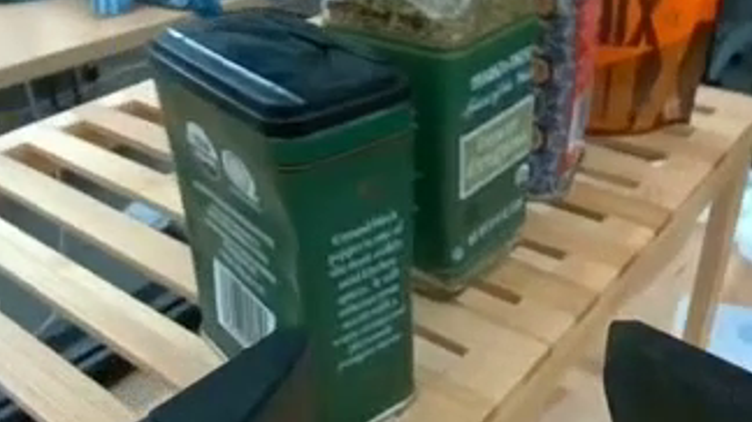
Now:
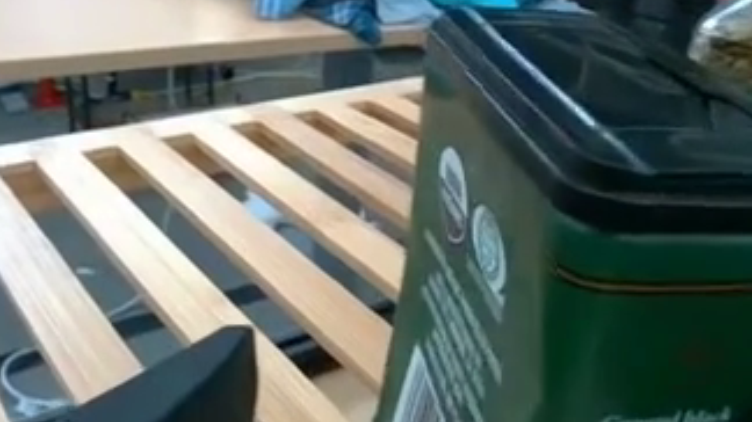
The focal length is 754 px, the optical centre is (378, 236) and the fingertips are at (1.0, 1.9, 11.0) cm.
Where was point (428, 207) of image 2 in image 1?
[188, 165]
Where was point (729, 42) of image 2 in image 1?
[338, 3]
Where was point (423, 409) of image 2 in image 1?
[234, 294]
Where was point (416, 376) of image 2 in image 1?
[221, 276]
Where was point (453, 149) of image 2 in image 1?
[192, 121]
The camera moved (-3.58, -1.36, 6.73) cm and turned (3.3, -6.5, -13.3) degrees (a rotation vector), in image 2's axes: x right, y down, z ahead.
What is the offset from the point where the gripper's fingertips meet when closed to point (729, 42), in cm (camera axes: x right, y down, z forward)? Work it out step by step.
In image 1: (338, 3)
Lens distortion: small
Corrected for the turn = (338, 3) rotated by (-3.3, 6.5, 13.3) degrees = (472, 55)
Disparity in x = 472 - 729 = -257 px
Pixels from centre = 472 - 378 = 94 px
Depth = (focal length * move right - pixels from centre * move ahead) / disparity = (754 * (-3.58) - 94 * 6.73) / (-257) = (-2699.32 - 632.62) / (-257) = -3331.94 / (-257) = 13.0 cm
Right of the camera = (x - centre x) * depth / focal length = (729 - 378) * 13.0 / 754 = 6.1 cm
Down from the camera = (y - centre y) * depth / focal length = (42 - 236) * 13.0 / 754 = -3.3 cm
Offset = (right, down, depth) - fingertips = (6.1, -3.3, 13.0) - (1.0, 1.9, 11.0) = (5.1, -5.2, 2.0) cm
Between the fingers? no
